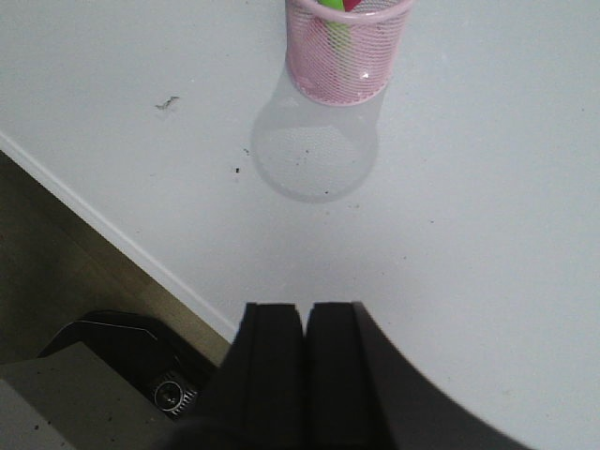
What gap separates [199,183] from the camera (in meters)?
0.325

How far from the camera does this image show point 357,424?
0.078 metres

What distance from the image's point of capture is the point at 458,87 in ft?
1.155

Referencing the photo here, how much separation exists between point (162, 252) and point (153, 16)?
0.628 ft

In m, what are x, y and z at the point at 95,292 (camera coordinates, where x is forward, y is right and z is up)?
(1.036, -0.450, -0.176)

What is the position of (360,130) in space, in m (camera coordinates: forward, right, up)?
(0.339, 0.047, 0.061)

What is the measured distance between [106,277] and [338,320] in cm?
104.4

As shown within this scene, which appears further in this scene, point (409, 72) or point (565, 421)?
point (409, 72)

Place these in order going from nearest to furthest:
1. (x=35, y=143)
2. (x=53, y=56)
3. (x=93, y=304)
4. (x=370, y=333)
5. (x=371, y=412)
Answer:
(x=371, y=412) → (x=370, y=333) → (x=35, y=143) → (x=53, y=56) → (x=93, y=304)

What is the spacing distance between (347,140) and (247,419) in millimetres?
279

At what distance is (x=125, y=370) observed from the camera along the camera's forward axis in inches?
36.97

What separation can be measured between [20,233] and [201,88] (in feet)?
3.060

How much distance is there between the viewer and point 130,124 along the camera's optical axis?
1.106 feet

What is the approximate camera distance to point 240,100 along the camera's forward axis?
345mm

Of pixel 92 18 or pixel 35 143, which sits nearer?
pixel 35 143

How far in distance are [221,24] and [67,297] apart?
0.871 meters

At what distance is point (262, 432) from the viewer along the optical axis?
7.4cm

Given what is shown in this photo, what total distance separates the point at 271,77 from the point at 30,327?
3.057 feet

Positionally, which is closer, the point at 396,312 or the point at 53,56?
the point at 396,312

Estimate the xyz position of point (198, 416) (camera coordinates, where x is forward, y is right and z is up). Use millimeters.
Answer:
(77, -16, -34)

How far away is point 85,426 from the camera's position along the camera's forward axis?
2.317ft

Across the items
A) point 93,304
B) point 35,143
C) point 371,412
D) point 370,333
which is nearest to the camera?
point 371,412

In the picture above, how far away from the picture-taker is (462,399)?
0.285 meters
